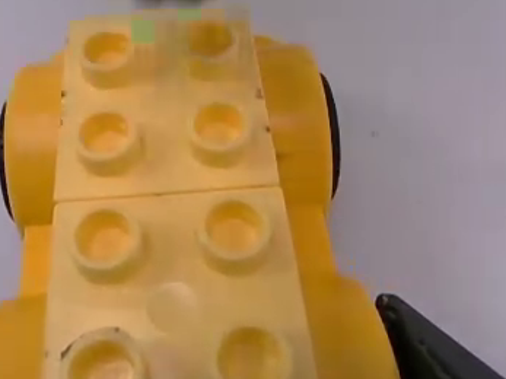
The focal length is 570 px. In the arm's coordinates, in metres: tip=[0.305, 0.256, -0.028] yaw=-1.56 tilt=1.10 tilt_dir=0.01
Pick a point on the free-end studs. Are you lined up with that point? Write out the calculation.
Free-end studs: at (108, 137)
Where the gripper would land, going straight down: (183, 330)
Error right in the image: about -0.010 m
Error up in the image: about 0.020 m
Image right, in the arm's axes = (cos(yaw), sin(yaw)) = (cos(-1.56), sin(-1.56)) = (0.011, -1.000)
Image up, in the arm's axes = (-sin(yaw), cos(yaw)) = (1.000, 0.011)
Move = error right * image right + error up * image up = -0.010 * (0.011, -1.000) + 0.020 * (1.000, 0.011) = (0.020, 0.010) m
Target = tip + move = (0.305, 0.256) + (0.020, 0.010) = (0.325, 0.266) m
Length of the move = sqrt(0.020^2 + 0.010^2) = 0.022 m
Lined up (within 0.02 m)? 0.022 >= 0.02, so no
